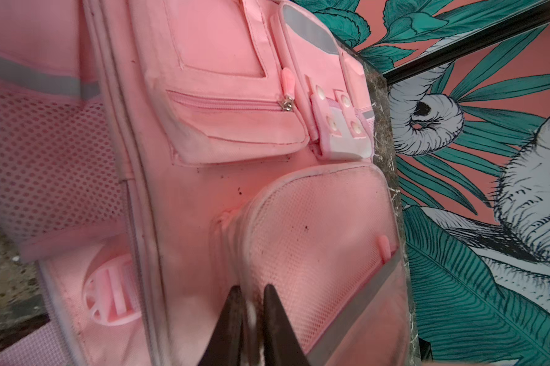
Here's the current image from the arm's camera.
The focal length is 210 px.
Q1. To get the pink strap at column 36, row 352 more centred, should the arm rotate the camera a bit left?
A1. yes

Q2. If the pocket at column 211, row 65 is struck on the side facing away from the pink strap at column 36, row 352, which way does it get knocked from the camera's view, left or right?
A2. left

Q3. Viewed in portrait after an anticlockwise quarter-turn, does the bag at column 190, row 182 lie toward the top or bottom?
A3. bottom

